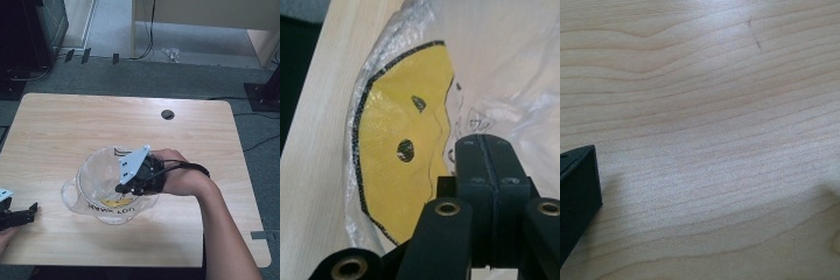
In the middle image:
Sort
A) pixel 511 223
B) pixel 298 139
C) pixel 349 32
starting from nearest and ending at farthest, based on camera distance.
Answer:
pixel 511 223
pixel 298 139
pixel 349 32

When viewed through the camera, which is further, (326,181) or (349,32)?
(349,32)

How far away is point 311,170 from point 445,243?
0.22 m

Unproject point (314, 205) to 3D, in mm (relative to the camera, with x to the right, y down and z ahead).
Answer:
(-82, 52, 251)

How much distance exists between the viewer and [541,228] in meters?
0.06

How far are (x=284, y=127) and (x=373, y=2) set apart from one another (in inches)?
6.95

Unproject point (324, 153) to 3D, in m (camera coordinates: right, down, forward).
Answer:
(-0.079, 0.011, 0.265)

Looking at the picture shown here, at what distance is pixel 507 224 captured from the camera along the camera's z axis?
0.08 m

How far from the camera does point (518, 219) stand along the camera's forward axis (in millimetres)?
81

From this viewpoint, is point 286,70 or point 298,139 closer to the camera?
point 298,139

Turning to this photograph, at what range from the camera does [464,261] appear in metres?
0.06

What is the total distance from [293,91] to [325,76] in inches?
4.35

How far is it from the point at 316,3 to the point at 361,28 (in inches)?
36.56

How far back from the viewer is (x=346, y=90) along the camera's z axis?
0.28m

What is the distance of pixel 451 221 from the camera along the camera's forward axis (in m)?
0.07

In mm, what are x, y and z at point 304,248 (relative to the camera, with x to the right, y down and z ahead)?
(-86, 82, 241)

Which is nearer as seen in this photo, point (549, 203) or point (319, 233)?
point (549, 203)

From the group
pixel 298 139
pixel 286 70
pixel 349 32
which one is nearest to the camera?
pixel 298 139

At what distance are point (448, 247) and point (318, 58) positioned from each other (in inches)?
10.71

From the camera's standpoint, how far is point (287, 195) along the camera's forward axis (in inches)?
9.98

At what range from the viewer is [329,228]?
246 mm

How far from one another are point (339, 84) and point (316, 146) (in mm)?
60

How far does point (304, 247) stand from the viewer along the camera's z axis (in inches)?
9.50
